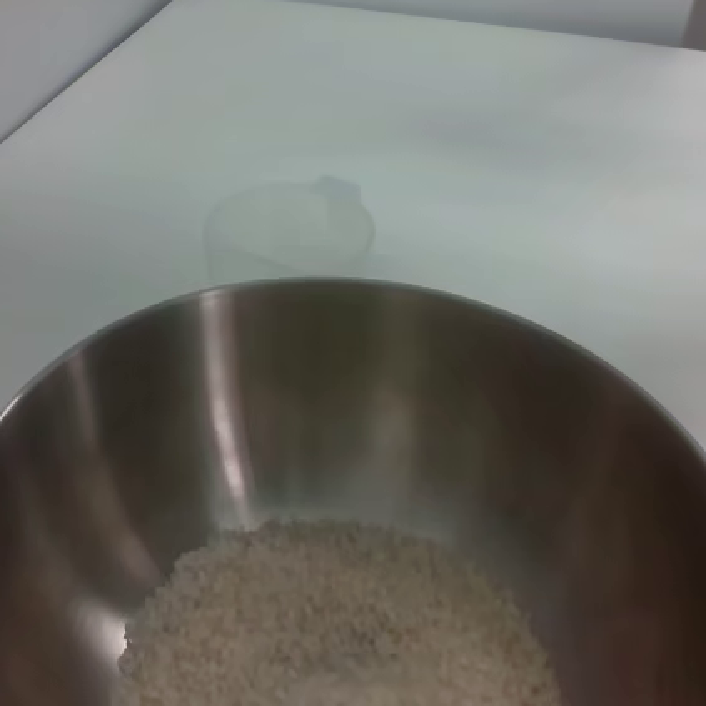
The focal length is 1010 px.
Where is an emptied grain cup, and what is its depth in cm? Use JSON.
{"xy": [287, 229], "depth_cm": 56.1}
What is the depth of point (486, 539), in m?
0.37
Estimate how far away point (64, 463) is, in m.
0.34
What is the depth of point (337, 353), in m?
0.39
